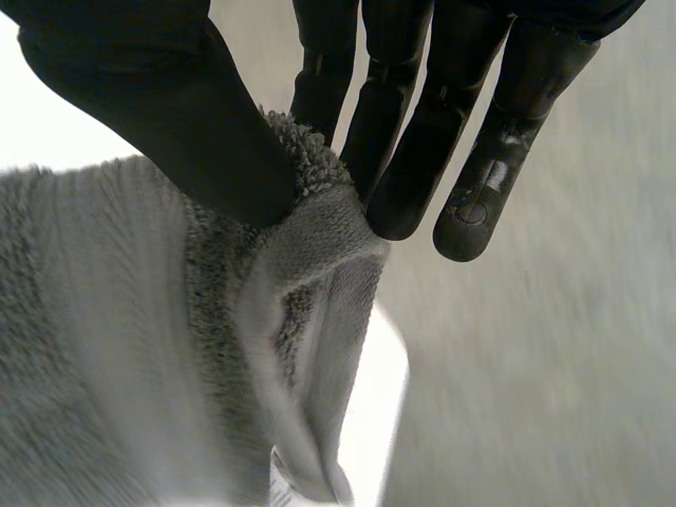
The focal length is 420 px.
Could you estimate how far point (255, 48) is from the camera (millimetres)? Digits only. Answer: 620
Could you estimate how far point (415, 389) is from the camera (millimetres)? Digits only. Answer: 711
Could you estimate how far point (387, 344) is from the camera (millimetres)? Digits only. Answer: 603
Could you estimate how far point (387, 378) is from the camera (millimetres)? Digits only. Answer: 544
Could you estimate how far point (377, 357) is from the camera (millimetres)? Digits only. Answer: 558
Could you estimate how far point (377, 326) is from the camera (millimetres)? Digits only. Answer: 616
